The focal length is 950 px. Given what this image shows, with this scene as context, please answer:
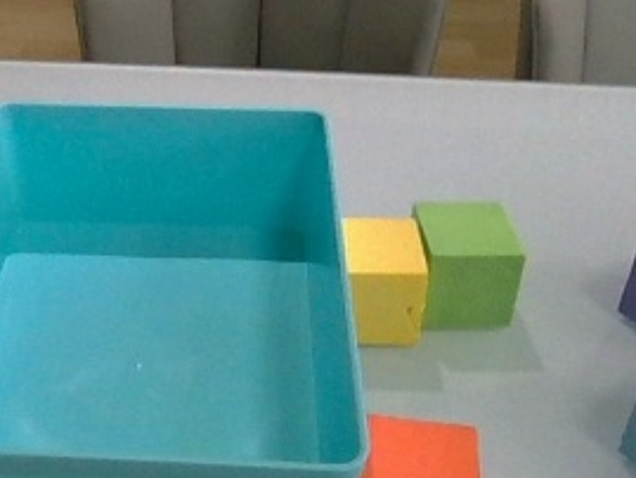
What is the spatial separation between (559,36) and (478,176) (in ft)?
0.958

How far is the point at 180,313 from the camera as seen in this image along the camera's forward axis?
2.056ft

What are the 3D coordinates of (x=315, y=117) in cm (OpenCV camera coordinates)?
(-0.3, -8.4, 65.1)

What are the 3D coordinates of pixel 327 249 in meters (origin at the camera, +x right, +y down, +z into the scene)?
(0.004, 0.006, 0.569)

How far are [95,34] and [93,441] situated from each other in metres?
0.640

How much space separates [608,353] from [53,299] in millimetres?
366

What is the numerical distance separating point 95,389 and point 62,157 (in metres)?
0.184

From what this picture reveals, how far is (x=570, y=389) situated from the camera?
1.987ft

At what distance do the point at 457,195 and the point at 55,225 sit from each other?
0.323m

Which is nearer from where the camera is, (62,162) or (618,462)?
(618,462)

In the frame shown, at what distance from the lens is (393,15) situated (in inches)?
40.67

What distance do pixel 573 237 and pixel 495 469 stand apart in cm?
25.3

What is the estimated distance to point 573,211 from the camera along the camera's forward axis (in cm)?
77.6

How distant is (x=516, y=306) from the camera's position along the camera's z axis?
666 millimetres

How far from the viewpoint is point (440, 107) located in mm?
941

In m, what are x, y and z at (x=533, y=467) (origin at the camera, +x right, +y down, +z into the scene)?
(0.118, 0.126, 0.551)

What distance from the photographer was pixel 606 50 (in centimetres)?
106.9

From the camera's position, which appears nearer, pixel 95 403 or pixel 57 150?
pixel 95 403

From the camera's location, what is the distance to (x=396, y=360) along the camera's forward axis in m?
0.611

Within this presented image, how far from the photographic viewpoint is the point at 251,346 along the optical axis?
1.987 feet

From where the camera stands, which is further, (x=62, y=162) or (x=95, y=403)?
(x=62, y=162)
